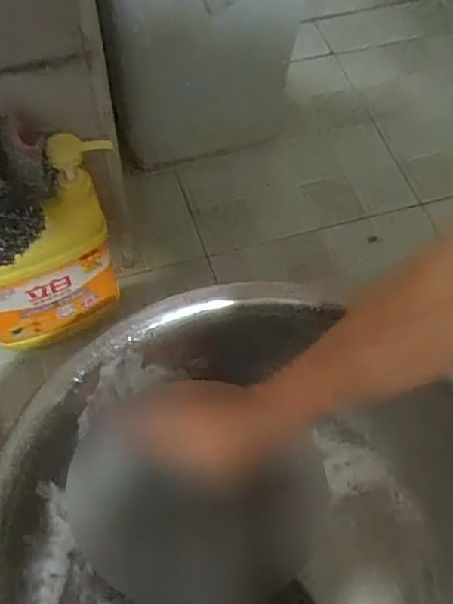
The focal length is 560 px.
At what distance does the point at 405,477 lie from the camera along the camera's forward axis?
0.57m

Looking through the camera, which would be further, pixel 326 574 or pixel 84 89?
pixel 326 574

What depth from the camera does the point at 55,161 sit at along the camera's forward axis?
0.47 meters

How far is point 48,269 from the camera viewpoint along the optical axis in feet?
1.70

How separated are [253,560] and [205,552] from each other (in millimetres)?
48

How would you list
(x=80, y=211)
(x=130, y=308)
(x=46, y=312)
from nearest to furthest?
(x=80, y=211) → (x=46, y=312) → (x=130, y=308)

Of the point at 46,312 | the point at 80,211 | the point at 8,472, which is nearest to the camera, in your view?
the point at 8,472

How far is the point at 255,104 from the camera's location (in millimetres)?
829

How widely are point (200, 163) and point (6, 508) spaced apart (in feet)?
1.70

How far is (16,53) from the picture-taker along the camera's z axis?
1.390 ft

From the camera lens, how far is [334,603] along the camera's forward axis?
52.0cm

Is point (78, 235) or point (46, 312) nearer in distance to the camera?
point (78, 235)

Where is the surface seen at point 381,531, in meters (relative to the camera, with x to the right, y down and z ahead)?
(0.154, 0.228, 0.550)

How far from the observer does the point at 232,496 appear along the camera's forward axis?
553mm

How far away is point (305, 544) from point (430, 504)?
13.1 cm

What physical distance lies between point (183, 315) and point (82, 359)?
0.10m

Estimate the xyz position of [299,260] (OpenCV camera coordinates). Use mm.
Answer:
(91, -51, 723)

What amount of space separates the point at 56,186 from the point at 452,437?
44.7 cm

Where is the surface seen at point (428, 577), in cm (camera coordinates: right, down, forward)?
(19.3, 26.4, 52.7)

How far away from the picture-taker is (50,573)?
0.45m

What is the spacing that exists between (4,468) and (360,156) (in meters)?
0.67

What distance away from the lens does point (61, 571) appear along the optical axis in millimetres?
455
